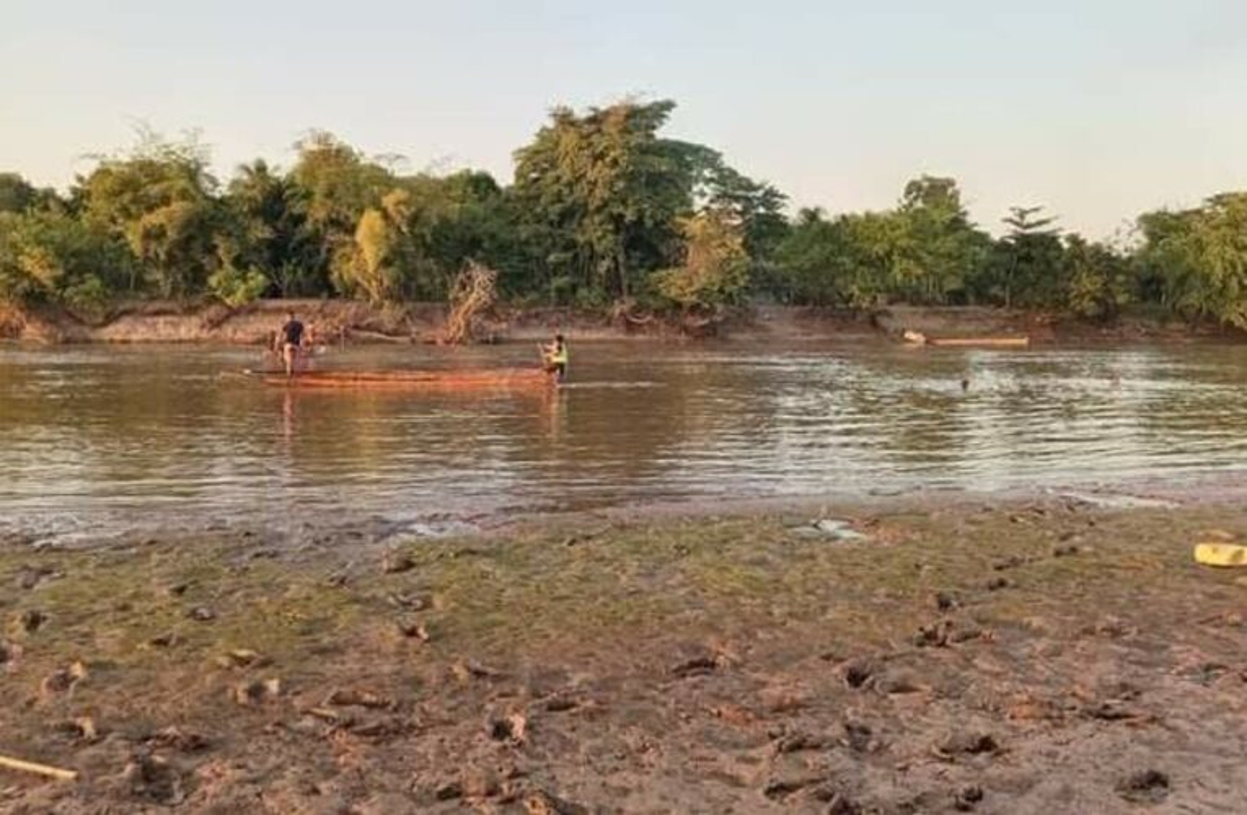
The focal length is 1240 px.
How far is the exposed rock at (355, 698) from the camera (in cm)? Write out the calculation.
Edges: (327, 696), (393, 702)
Physical span ≈ 31.6 cm
Span in pixels = √((393 - 327)² + (702 - 696)²) = 66 px
Distance from the camera = focal length × physical span / span in pixels = 1240 × 31.6 / 66 = 593.7 cm
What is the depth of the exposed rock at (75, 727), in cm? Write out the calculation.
Edges: (55, 727), (98, 727)
Physical span ≈ 19.0 cm
Span in pixels = 98 - 55 = 43 px
Distance from the camera = focal length × physical span / span in pixels = 1240 × 19.0 / 43 = 547.9 cm
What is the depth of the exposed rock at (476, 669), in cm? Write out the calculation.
Edges: (451, 670), (501, 672)
Physical span ≈ 26.0 cm
Span in pixels = √((501 - 451)² + (672 - 670)²) = 50 px
Distance from the camera = focal length × physical span / span in pixels = 1240 × 26.0 / 50 = 644.8 cm
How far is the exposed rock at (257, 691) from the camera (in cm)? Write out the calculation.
Edges: (233, 696), (282, 686)
Physical span ≈ 24.2 cm
Span in pixels = √((282 - 233)² + (696 - 686)²) = 50 px
Distance from the camera = focal length × physical span / span in pixels = 1240 × 24.2 / 50 = 600.2 cm
